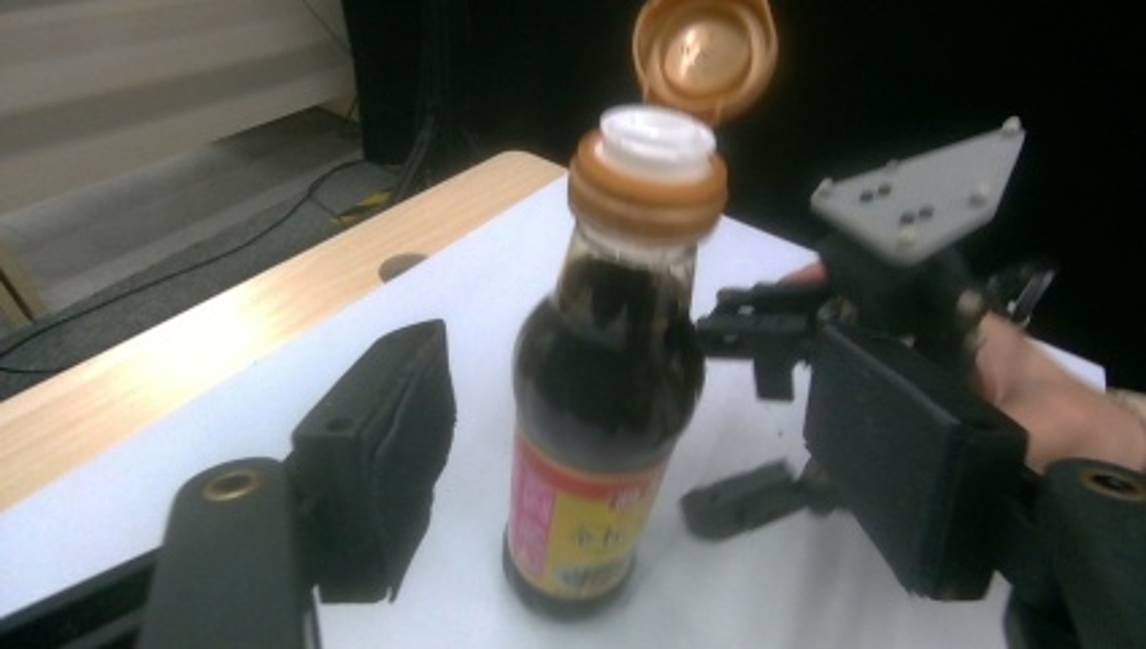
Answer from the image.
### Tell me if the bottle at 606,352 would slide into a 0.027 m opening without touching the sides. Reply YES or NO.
NO

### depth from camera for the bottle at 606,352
It's 17.2 cm away.

